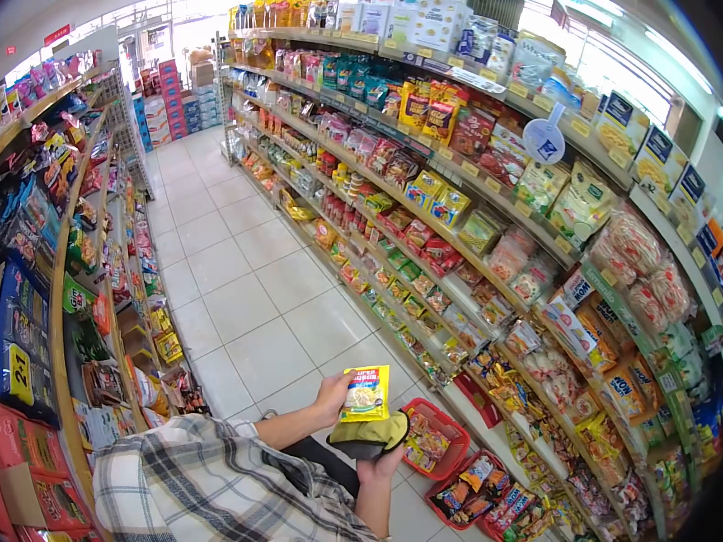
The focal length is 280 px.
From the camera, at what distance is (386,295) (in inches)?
52.31

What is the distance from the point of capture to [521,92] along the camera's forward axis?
483 millimetres

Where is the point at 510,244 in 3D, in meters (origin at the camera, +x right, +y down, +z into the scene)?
(0.437, -0.078, 0.730)

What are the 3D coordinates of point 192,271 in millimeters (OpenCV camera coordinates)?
(-1024, 1, 1473)

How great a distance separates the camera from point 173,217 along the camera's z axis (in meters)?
1.68

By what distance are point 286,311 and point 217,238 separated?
71.0 centimetres

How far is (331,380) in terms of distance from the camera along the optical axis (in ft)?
1.59

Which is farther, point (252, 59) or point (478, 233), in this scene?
point (252, 59)

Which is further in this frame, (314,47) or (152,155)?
(152,155)

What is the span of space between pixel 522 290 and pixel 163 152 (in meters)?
3.03

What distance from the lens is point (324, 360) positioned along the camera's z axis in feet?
4.51

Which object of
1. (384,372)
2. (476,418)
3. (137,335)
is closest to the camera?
(384,372)

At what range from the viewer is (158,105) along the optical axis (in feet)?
6.20

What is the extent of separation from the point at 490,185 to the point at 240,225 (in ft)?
5.21

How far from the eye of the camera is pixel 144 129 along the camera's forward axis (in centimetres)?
189.2

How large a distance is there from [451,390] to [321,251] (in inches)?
41.76

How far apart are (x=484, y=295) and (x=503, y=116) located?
2.091 ft

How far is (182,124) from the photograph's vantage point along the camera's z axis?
7.265ft

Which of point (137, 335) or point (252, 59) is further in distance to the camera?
point (252, 59)

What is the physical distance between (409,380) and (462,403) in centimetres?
31.2

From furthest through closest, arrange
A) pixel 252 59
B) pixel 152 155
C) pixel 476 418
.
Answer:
pixel 152 155, pixel 252 59, pixel 476 418

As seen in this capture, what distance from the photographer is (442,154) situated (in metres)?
0.77

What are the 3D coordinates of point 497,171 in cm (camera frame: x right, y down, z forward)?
(37.4, -26.9, 66.0)
